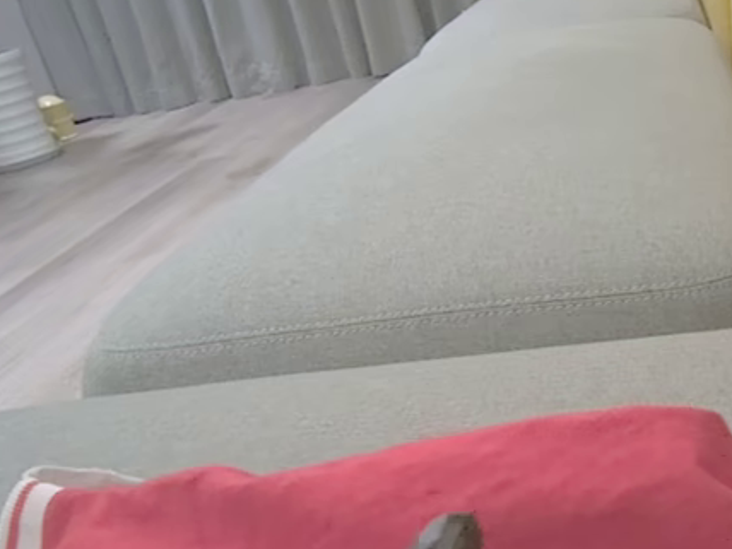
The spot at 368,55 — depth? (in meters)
Approximately 3.958 m.
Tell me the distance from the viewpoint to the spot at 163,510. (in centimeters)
Approximately 20.7 cm.
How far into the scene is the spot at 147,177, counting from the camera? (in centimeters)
Approximately 301.5 cm.
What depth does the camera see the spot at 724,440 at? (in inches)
Approximately 6.6 in.
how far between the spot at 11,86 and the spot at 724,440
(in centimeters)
Approximately 372.5 cm.
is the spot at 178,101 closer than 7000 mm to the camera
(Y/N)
Y.
